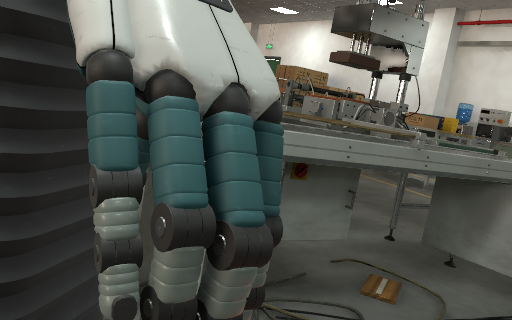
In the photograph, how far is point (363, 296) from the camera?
7.135 feet

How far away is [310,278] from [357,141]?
33.16 inches

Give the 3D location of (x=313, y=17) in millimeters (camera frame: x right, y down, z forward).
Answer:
(1571, -3893, 13093)

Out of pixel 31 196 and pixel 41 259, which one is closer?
pixel 31 196

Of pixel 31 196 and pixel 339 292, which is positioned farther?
pixel 339 292

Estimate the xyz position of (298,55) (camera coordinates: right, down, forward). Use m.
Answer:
(1.248, -3.069, 14.076)

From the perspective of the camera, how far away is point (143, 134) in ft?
0.759

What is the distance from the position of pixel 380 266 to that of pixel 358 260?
0.127m

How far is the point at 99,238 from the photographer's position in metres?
0.145

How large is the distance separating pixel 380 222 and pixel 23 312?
3.512 meters

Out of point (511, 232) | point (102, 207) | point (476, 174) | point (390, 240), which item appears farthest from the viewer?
point (390, 240)

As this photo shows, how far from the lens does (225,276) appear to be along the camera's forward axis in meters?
0.153

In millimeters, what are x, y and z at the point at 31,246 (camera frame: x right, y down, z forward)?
(-252, 97, 537)

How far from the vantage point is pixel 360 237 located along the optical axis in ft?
10.572

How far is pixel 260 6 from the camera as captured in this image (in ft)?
42.247

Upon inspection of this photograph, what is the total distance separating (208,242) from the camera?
149 millimetres

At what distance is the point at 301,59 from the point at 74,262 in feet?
45.087

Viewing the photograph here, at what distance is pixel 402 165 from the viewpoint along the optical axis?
1.887 m

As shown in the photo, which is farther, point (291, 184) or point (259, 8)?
point (259, 8)

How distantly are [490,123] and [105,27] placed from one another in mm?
6259

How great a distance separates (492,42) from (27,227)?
385.67 inches

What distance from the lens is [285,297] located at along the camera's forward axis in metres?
2.008

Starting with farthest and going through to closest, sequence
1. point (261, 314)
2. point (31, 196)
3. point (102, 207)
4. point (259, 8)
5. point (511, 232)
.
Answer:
1. point (259, 8)
2. point (511, 232)
3. point (261, 314)
4. point (31, 196)
5. point (102, 207)
